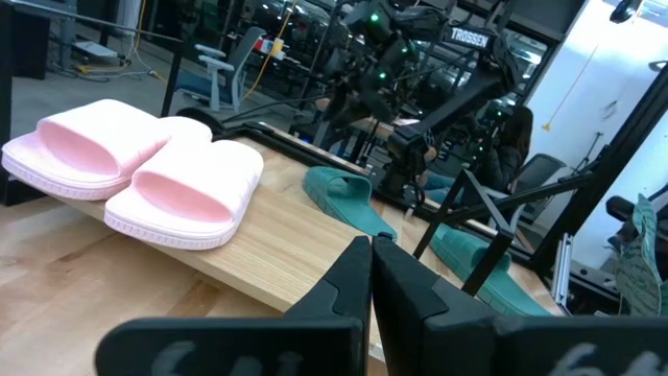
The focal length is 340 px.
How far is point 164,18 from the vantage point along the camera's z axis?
393.0 centimetres

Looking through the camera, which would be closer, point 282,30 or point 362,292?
point 362,292

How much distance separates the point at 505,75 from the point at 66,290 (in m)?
0.757

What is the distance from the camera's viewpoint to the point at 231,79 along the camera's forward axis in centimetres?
249.0

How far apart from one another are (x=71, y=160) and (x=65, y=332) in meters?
0.153

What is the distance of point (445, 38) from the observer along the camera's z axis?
610mm

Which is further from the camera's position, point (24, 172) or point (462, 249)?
point (462, 249)

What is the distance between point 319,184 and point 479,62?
40.1cm

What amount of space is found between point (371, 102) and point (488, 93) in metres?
0.267

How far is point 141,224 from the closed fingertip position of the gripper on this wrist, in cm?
22.1

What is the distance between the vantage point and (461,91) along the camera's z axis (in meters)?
0.696

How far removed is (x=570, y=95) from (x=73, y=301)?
4371mm

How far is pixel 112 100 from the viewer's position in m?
0.361

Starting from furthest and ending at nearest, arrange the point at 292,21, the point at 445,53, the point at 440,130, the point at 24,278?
the point at 292,21 → the point at 440,130 → the point at 445,53 → the point at 24,278

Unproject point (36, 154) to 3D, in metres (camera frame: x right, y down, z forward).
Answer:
(-0.259, -0.032, 0.288)

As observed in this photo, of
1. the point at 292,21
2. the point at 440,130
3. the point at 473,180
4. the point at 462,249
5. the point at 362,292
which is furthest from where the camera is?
the point at 292,21

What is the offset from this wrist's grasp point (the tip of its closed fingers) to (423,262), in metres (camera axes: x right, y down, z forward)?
(0.136, 0.101, 0.463)

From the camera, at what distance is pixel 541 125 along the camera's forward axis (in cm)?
367.1

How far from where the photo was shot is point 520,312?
47.9 cm

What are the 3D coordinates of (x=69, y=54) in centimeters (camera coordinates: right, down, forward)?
(-225.1, -114.9, 281.1)

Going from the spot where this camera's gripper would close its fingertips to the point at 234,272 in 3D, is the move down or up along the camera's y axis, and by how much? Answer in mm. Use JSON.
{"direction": "down", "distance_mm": 50}

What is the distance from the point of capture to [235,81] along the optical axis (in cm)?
250.6

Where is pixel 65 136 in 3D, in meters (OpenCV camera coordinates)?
(-0.247, -0.050, 0.303)

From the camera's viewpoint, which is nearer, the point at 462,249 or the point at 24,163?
the point at 24,163

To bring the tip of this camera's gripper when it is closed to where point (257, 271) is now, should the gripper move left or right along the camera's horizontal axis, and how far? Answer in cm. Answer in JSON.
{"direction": "left", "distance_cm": 8.2}

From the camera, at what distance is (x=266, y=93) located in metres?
3.513

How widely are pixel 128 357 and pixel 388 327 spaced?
0.059 metres
